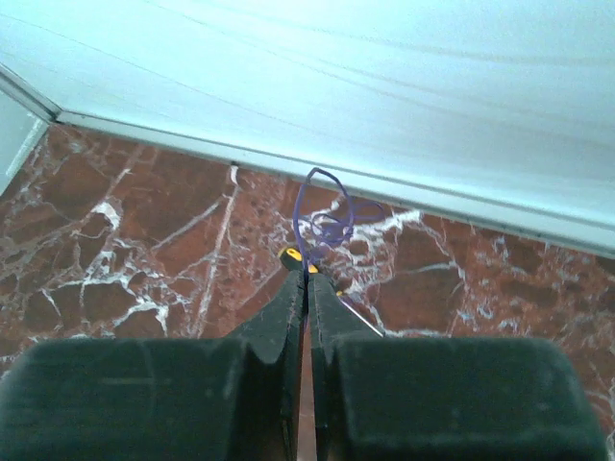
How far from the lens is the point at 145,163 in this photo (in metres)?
0.568

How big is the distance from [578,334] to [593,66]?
239 mm

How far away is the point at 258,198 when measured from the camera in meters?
0.492

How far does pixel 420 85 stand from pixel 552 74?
0.090m

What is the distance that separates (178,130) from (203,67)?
201 mm

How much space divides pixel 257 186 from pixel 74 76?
12.34 inches

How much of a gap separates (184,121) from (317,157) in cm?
20.6

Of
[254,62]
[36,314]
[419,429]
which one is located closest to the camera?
[419,429]

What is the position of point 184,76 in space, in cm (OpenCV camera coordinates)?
(-13.8, -17.4, 41.4)

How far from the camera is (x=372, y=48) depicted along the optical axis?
0.281 m

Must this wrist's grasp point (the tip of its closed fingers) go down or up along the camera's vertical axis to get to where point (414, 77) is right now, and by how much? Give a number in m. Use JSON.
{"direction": "up", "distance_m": 0.139}

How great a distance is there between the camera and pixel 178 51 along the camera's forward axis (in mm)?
372

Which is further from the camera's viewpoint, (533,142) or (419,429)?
(533,142)

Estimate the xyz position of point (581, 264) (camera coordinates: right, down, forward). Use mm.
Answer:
(266, 31, 365)

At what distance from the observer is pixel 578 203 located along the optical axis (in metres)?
0.363

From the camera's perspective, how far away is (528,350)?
0.108 feet

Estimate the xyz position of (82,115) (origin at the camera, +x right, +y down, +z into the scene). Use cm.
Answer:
(-40.3, -20.8, 66.1)

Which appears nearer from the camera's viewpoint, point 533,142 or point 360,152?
point 533,142

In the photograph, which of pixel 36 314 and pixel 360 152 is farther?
pixel 36 314

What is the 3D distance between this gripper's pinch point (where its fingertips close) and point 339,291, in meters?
0.276

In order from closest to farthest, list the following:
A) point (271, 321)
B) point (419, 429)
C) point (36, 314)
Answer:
point (419, 429), point (271, 321), point (36, 314)

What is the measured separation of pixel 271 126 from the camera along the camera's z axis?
450 millimetres

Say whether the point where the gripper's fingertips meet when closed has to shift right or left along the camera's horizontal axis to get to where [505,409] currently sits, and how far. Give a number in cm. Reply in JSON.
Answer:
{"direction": "right", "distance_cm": 2.1}

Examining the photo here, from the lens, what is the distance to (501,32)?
9.10 inches

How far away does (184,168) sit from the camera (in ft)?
1.786

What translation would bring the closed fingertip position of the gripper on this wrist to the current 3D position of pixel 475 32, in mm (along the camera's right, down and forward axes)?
(111, -146, 89)

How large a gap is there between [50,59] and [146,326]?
1.271ft
